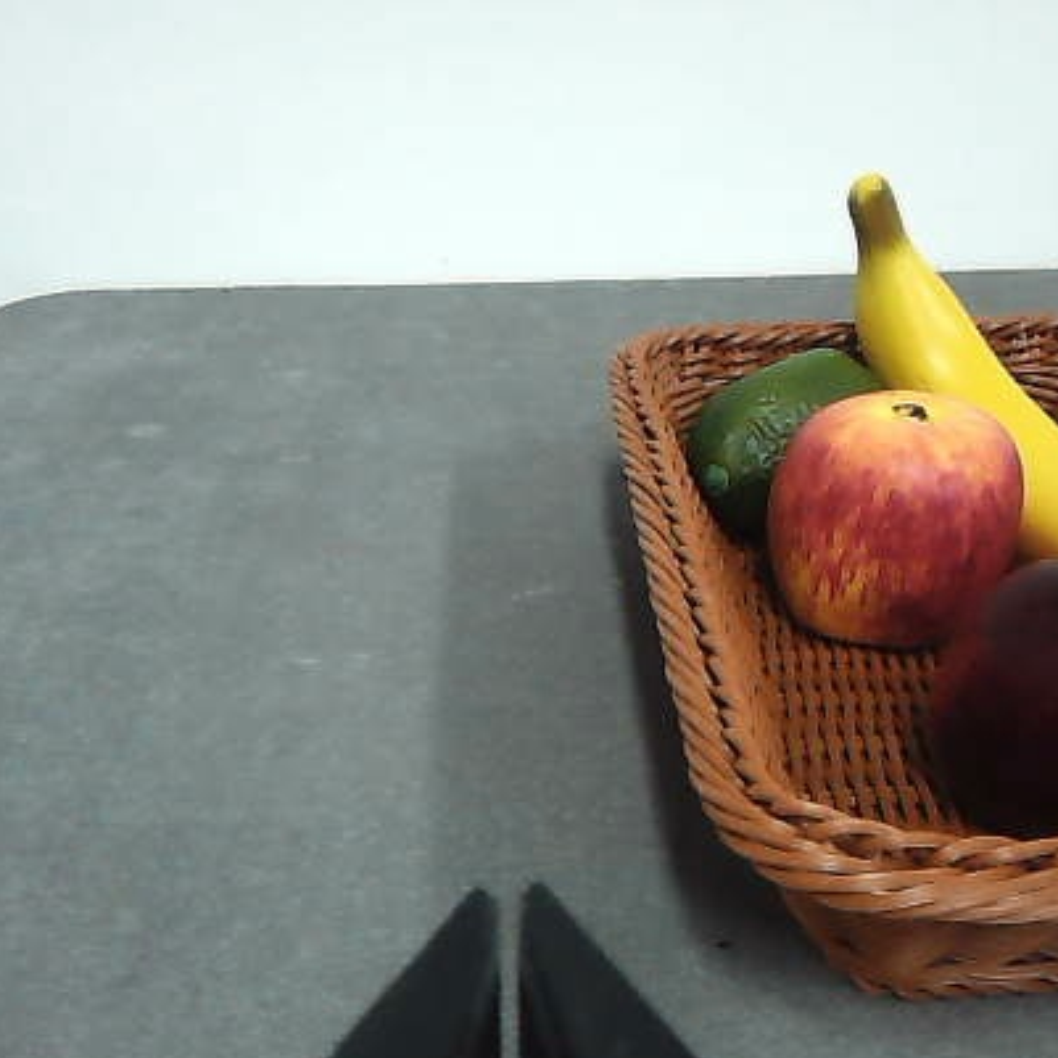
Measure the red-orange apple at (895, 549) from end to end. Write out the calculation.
Real size ≈ 7.2 cm
Edge pixels: (895, 391), (895, 645)
Size in pixels = 645 − 391 = 254 px
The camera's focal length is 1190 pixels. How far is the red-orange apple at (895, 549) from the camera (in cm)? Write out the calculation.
Depth = focal length × real size ÷ size in pixels = 1190 × 7.2 ÷ 254 = 33.7 cm
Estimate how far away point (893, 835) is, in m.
0.211
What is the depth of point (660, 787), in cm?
32.0
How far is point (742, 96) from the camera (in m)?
0.657
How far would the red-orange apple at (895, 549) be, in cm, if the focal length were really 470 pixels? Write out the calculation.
Depth = focal length × real size ÷ size in pixels = 470 × 7.2 ÷ 254 = 13.3 cm
